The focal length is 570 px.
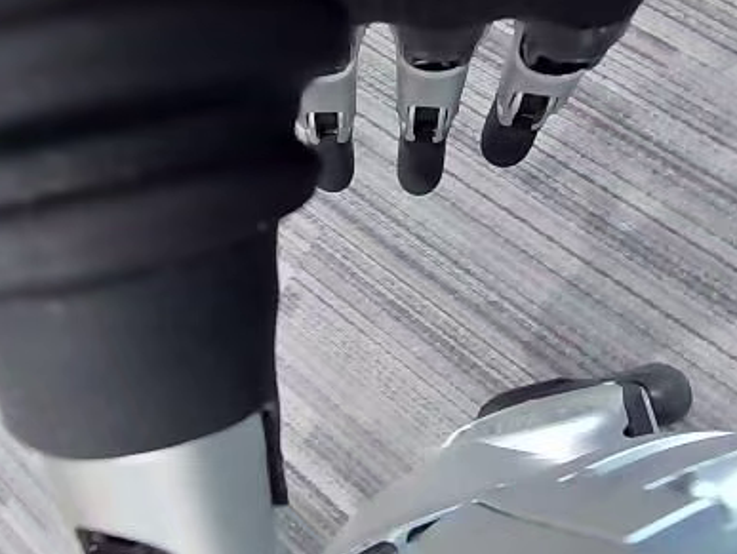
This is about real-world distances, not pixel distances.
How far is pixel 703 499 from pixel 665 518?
0.055 ft

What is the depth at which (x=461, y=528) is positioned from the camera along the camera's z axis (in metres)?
0.157

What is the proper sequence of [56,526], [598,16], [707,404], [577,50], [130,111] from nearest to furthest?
[130,111] < [598,16] < [577,50] < [707,404] < [56,526]

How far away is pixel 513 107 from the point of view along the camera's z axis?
16.2 centimetres

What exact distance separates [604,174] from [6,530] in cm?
93.2

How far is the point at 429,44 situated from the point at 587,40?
31 millimetres

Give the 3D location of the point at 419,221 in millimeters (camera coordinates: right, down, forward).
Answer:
(55, -58, 623)

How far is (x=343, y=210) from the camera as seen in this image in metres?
0.652

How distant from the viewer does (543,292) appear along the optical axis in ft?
1.888

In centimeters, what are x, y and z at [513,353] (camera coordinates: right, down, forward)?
(14.5, 7.7, 58.2)

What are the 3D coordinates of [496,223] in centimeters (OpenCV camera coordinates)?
(12.9, -5.3, 59.5)

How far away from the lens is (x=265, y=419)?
6.7 centimetres

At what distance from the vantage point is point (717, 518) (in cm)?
14.4

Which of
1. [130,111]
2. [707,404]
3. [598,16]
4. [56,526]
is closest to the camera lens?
[130,111]

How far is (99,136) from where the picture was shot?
4.8cm

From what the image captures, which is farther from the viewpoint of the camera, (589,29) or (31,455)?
(31,455)

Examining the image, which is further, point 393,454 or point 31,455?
point 31,455

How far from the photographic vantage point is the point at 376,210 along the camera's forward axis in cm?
64.0

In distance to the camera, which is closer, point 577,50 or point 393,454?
point 577,50

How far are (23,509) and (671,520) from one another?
92.0 cm

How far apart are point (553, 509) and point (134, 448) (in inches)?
5.20

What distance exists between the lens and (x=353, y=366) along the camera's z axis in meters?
0.637

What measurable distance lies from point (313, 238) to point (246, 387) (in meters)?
0.606
